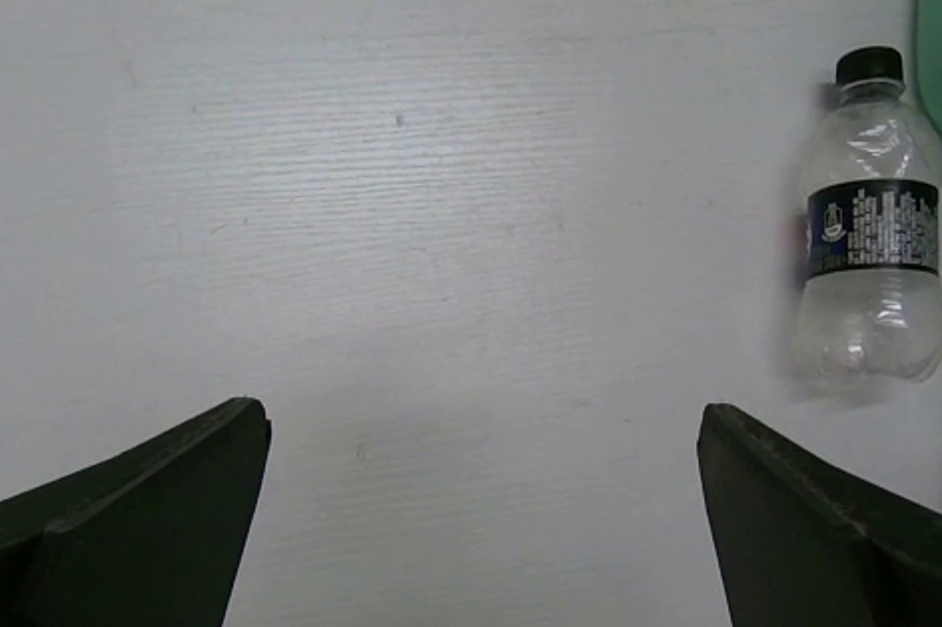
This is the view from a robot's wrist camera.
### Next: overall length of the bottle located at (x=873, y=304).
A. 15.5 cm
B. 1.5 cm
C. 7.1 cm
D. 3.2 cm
A.

